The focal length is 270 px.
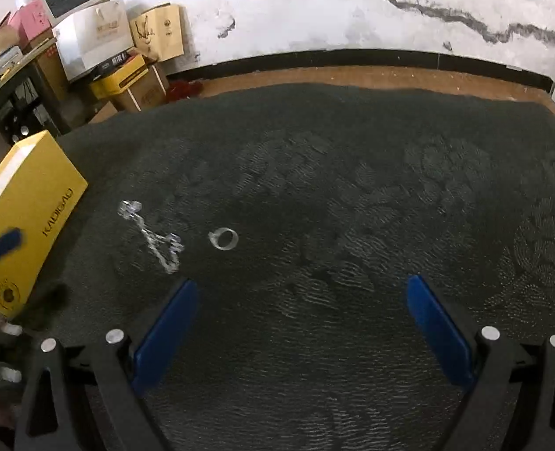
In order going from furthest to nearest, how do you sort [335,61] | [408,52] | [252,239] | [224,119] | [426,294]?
1. [335,61]
2. [408,52]
3. [224,119]
4. [252,239]
5. [426,294]

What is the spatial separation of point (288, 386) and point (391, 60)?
1.52 m

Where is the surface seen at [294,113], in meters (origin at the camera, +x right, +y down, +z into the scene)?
(0.019, -0.133, 0.299)

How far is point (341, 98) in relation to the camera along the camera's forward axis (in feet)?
0.98

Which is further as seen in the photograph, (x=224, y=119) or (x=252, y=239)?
(x=224, y=119)

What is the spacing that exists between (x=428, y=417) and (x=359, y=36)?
150.7cm

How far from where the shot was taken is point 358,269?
7.00 inches

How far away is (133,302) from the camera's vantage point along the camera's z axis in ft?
0.66

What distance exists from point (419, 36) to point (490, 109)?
1.19 meters

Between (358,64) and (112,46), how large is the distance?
1.40 metres

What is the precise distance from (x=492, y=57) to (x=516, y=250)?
1531 mm

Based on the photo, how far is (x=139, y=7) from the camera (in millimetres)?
1088

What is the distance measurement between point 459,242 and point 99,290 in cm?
31.9

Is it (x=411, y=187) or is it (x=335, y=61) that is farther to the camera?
(x=335, y=61)

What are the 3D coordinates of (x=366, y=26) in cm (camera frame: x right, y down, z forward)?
(43.0, -101.2, 103.3)

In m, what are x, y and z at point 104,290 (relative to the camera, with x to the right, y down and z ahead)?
(-0.169, 0.065, 0.216)

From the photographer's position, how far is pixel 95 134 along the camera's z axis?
443mm

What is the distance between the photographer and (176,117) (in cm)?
36.5

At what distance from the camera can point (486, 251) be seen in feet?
0.51

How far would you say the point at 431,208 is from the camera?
7.42 inches

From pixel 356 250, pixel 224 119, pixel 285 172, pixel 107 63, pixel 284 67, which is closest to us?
pixel 356 250

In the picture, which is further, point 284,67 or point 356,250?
point 284,67

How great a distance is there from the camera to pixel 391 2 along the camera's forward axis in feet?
2.88
